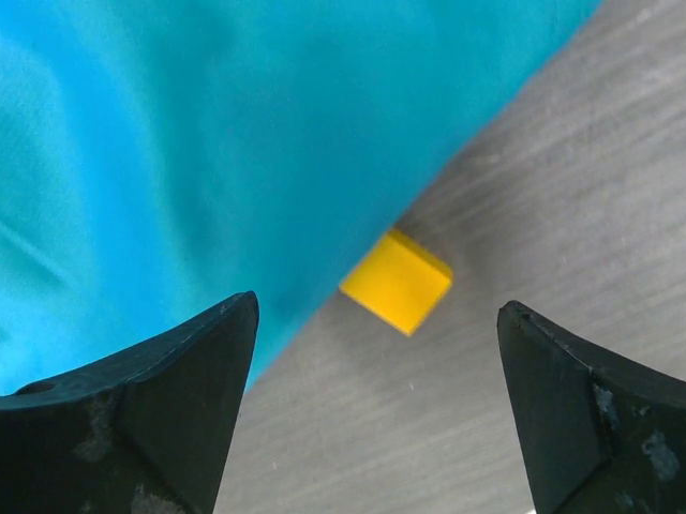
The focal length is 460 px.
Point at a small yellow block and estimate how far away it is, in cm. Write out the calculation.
Position in the image: (397, 281)
Opposite edges: (364, 257), (434, 306)
Apparent size = √((434 - 364)² + (306 - 257)²) = 85 px
True size ≈ 2.8 cm
Distance = focal length · true size / apparent size = 460 · 2.8 / 85 = 15.2 cm
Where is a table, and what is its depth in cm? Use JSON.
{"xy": [376, 327], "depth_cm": 17.3}
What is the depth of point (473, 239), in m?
0.158
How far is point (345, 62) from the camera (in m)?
0.141
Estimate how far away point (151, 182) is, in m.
0.155
